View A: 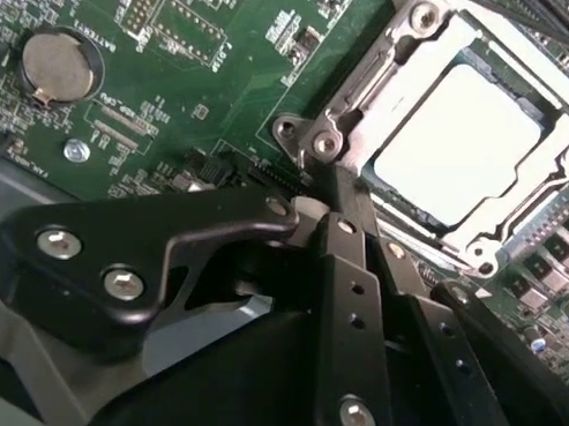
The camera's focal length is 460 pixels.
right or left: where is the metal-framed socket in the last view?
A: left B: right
B

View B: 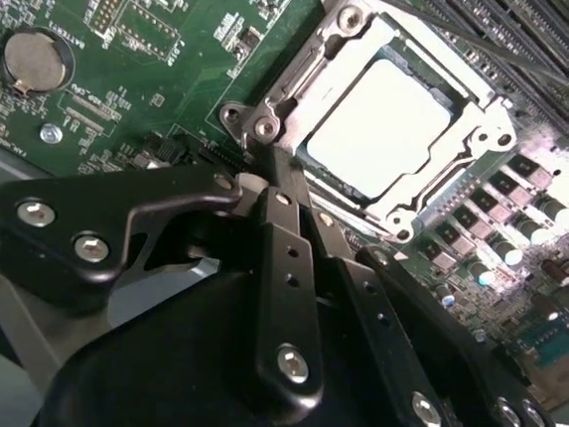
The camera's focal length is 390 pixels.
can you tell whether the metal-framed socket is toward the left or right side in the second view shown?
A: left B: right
B

